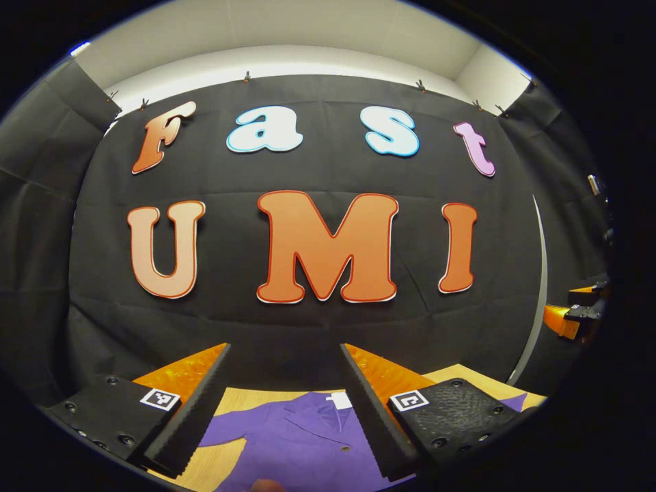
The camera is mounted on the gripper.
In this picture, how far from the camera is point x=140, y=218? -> Close to 53.2 centimeters.
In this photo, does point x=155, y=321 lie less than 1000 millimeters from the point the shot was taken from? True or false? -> true
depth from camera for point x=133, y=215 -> Somewhere near 52.9 centimeters.
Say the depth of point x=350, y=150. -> The camera is 61.8 centimeters from point x=350, y=150.
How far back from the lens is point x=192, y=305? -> The camera is 54.1 centimeters from point x=192, y=305.
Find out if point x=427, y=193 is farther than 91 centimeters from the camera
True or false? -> false
